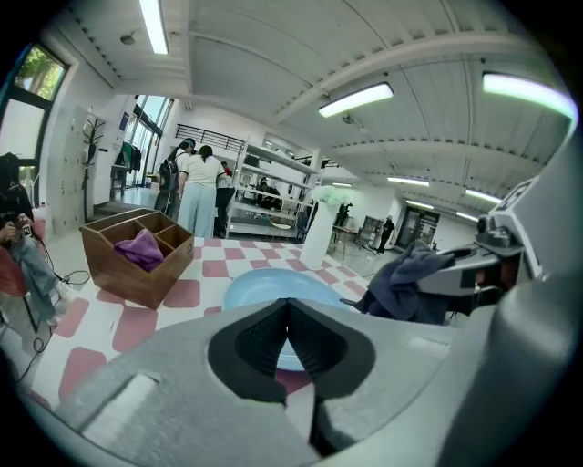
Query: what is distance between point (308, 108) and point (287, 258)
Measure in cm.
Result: 303.7
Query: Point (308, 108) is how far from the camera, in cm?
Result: 215.9
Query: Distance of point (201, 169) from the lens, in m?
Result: 1.353
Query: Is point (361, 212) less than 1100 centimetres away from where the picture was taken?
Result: Yep.
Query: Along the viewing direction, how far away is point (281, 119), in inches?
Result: 99.9
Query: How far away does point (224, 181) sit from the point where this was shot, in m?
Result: 1.765
